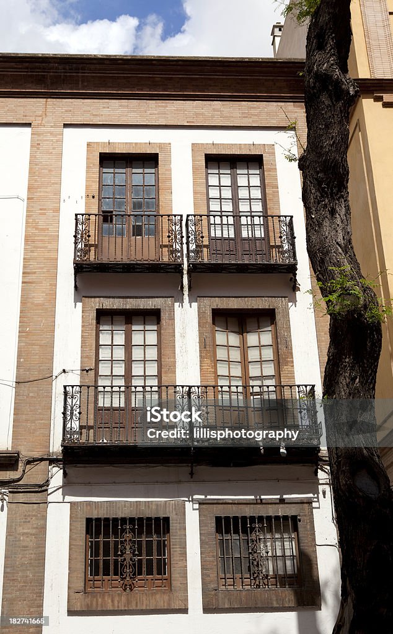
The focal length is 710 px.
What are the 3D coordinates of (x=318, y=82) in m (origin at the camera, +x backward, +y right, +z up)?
(-8.79, 1.52, 2.93)

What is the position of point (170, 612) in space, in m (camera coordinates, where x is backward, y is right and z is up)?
(-11.06, -0.40, -4.63)

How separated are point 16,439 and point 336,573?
5.76 m

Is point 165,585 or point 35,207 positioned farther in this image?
point 35,207

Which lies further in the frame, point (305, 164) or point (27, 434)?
point (27, 434)

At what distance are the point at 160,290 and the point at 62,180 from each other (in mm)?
3058

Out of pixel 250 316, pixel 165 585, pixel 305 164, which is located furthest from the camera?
pixel 250 316

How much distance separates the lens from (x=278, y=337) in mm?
13039

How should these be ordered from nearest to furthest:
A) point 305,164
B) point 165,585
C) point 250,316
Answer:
1. point 305,164
2. point 165,585
3. point 250,316

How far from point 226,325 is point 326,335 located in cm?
188

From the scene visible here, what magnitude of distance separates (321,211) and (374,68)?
9.01 metres

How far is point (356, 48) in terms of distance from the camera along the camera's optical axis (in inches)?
628

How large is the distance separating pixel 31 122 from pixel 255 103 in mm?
4680

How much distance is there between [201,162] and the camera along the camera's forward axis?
14.3 metres

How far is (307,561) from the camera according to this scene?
37.7 ft

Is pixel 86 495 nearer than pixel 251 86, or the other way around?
pixel 86 495

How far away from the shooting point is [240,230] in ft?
45.5

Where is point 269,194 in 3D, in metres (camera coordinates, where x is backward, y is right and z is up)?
(-14.21, 1.47, 2.47)

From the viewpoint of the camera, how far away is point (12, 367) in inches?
492

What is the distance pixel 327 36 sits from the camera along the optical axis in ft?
29.2

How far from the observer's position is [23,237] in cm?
1347

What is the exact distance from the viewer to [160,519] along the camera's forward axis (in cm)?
1172

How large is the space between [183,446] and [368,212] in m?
6.52
